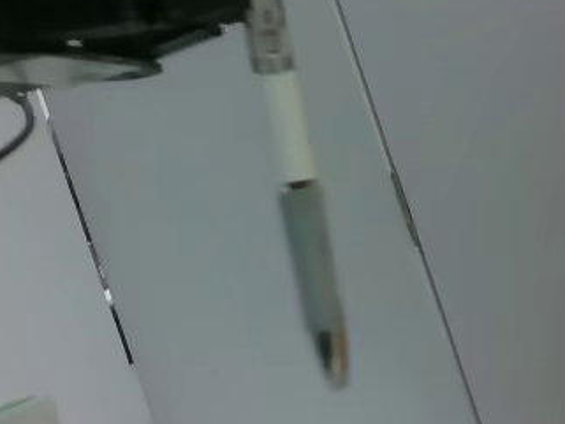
The real-world distance between point (101, 145) and point (516, 21) is approximately 17.5 inches.
From the lens, point (516, 21) is about 21.3 inches away.
The estimated depth of point (506, 39) from the camera is 21.6 inches.
The depth of point (268, 405) is 31.9 inches.
Point (162, 308) lies at roughly 35.0 inches from the camera.
